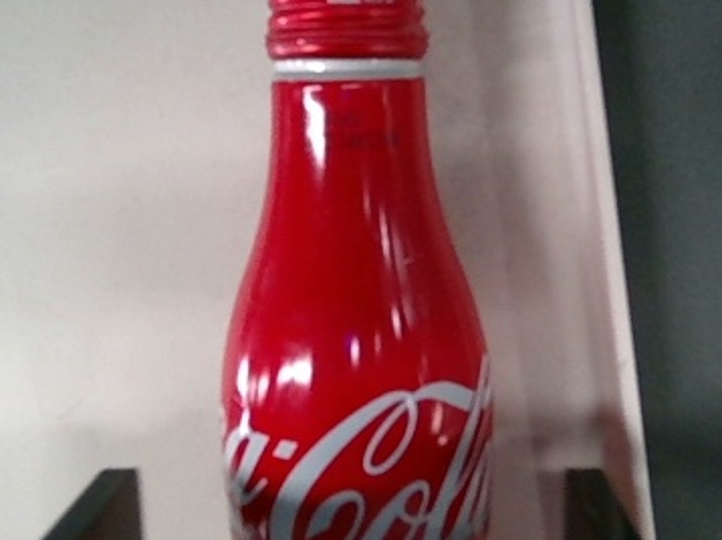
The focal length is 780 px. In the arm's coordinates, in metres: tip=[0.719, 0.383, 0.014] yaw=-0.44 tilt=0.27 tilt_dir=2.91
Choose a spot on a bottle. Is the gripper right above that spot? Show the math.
Bottle: pixel (353, 426)
Where the gripper would land: (343, 489)
Error right in the picture ≈ 0.009 m
Error up in the picture ≈ 0.022 m
Picture right, in the arm's axes = (cos(yaw), sin(yaw)) = (cos(-0.44), sin(-0.44)) = (0.905, -0.426)
Picture up, in the arm's axes = (-sin(yaw), cos(yaw)) = (0.426, 0.905)
Move = error right × picture right + error up × picture up = 0.009 × (0.905, -0.426) + 0.022 × (0.426, 0.905) = (0.018, 0.016) m
New position = tip + move = (0.719, 0.383) + (0.018, 0.016) = (0.737, 0.399) m
Distance to move = √(0.018² + 0.016²) = 0.024 m
Lined up (within 0.02 m)? 0.024 ≥ 0.02, so no
